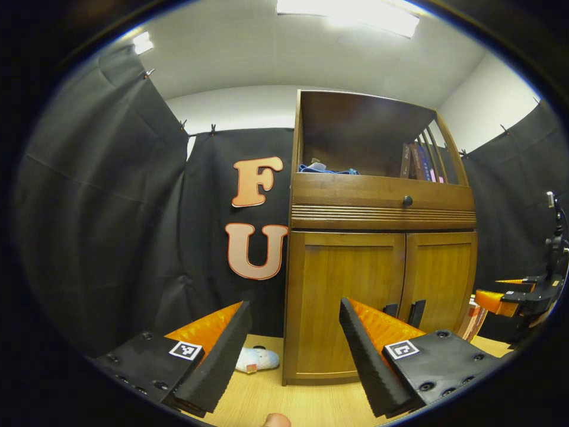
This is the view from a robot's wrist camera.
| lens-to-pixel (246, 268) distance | 91.5 cm |
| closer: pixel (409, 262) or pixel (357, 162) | Pixel (409, 262) |
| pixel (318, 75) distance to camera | 169.9 cm |
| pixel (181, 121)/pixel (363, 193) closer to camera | Pixel (363, 193) |
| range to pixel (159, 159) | 78.4 cm |
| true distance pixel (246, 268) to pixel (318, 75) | 242.8 cm |
